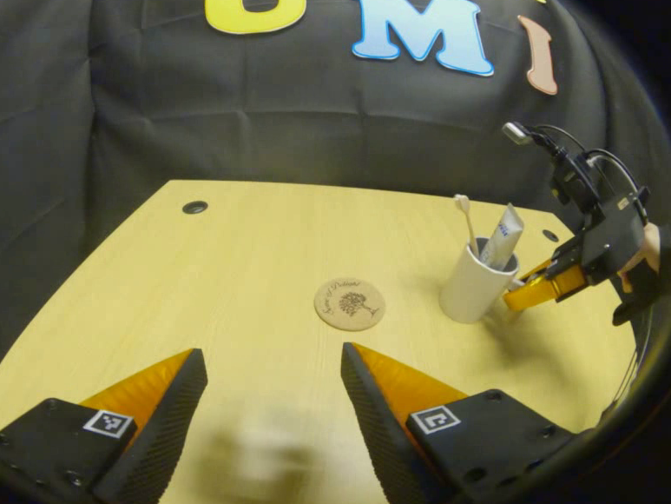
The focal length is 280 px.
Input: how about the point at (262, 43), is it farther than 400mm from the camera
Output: yep
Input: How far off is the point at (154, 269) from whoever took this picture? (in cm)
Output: Somewhere near 37.5cm.
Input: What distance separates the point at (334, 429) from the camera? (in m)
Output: Estimated at 0.232m.
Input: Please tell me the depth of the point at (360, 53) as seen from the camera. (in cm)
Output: Its depth is about 55.6cm.
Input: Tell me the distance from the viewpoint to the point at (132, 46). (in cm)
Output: 45.0cm from the camera.
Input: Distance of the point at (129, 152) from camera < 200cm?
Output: yep
